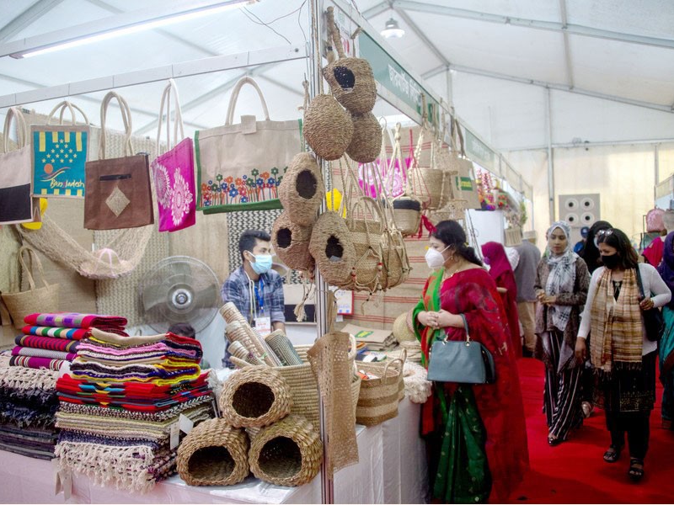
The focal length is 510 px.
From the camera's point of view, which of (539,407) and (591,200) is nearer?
(539,407)

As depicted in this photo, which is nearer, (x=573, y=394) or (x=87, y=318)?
(x=87, y=318)

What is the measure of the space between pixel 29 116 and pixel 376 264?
2961mm

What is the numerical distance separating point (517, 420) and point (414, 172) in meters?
1.48

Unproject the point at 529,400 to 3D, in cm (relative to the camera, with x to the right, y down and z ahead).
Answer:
(183, 140, 487)

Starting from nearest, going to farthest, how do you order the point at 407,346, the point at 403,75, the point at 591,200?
1. the point at 403,75
2. the point at 407,346
3. the point at 591,200

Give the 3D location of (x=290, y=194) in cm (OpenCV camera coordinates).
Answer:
(-13, -16, 143)

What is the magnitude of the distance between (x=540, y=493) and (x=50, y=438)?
2.59 metres

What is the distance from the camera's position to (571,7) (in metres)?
6.54

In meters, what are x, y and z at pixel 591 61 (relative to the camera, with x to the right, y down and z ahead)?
(4.25, -3.21, 8.59)

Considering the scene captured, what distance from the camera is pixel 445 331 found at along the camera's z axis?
111 inches

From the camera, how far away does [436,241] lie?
9.23 ft

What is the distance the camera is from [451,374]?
2672mm

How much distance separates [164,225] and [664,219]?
6.25 meters

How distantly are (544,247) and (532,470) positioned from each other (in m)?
9.31

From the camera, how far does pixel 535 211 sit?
11.8 m

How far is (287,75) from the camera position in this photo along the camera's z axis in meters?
7.93

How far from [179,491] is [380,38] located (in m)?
2.08

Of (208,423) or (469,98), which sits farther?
(469,98)

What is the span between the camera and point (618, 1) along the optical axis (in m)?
5.90

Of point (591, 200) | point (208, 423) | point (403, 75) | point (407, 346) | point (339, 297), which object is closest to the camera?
point (208, 423)

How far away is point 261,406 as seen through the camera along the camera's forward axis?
1.75m

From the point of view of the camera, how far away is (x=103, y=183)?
82.2 inches
